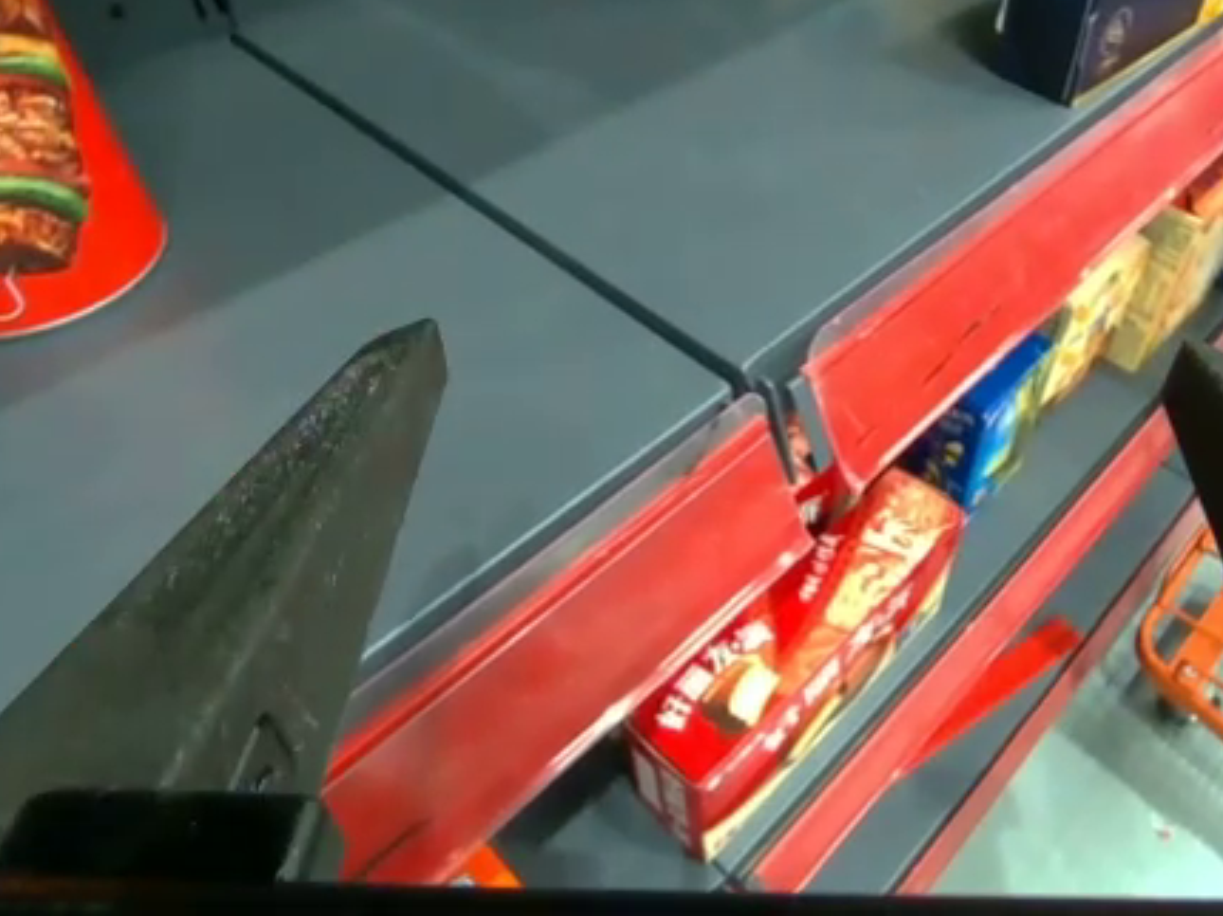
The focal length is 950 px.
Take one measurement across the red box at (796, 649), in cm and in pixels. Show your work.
Real span ≈ 25.5 cm
Edges: (652, 807), (939, 495)
Span in pixels = √((939 - 652)² + (807 - 495)²) = 424 px
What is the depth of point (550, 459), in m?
0.221
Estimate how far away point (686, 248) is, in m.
0.276
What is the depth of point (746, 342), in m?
0.248
